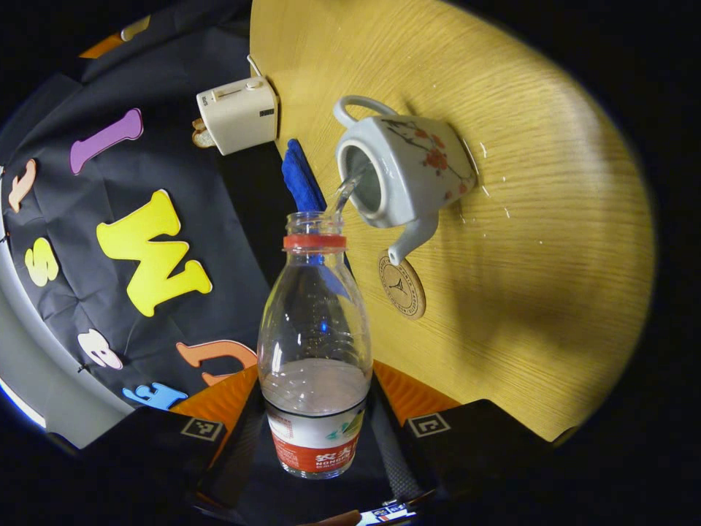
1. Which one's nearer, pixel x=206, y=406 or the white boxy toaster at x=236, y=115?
pixel x=206, y=406
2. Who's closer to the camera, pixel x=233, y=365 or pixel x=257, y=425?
pixel x=257, y=425
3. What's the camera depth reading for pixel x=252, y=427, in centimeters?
~7.4 centimetres
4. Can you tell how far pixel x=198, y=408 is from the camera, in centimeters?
~6.7 centimetres
